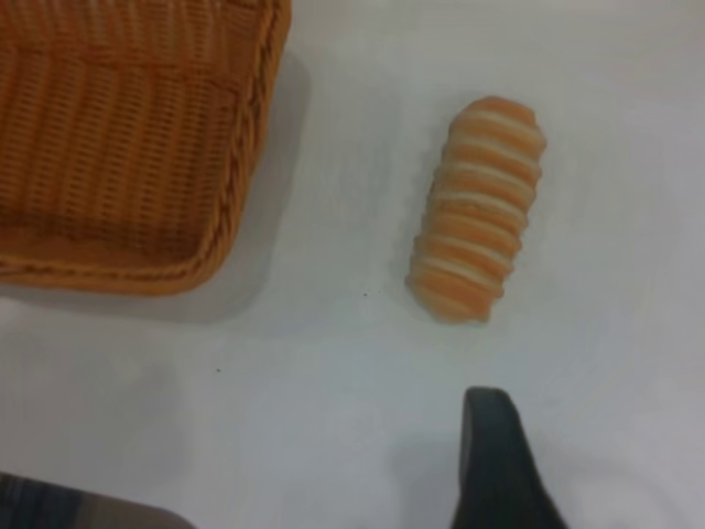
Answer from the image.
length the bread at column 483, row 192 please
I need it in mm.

roughly 143 mm

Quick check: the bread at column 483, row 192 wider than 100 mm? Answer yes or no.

no

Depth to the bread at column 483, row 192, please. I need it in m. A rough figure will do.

roughly 0.40 m

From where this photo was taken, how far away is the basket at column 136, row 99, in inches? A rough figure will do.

roughly 18 in

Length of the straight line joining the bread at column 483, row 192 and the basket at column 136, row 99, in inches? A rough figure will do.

roughly 9 in

